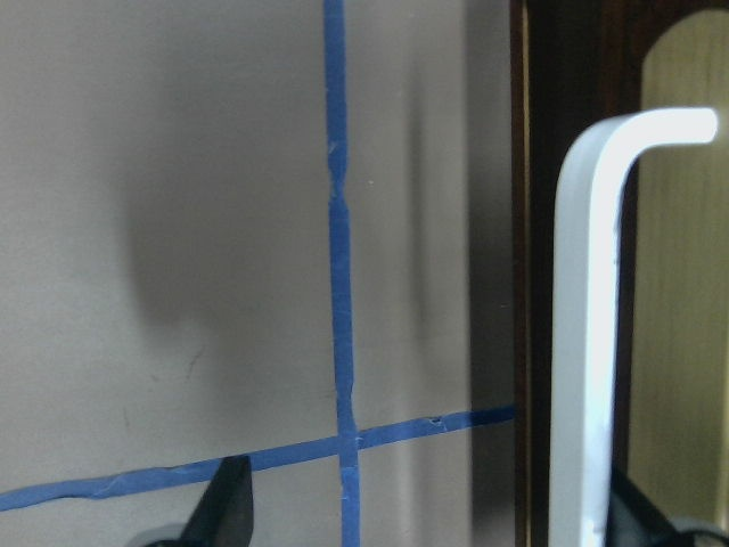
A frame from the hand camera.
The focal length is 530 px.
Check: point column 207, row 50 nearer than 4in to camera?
No.
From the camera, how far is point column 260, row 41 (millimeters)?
233mm, roughly.
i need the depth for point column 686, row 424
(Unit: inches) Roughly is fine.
6in from the camera.
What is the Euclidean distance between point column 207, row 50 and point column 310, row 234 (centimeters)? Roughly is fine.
It's about 9cm.
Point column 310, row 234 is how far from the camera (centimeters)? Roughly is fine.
It's roughly 25cm from the lens.
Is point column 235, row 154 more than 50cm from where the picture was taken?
No.
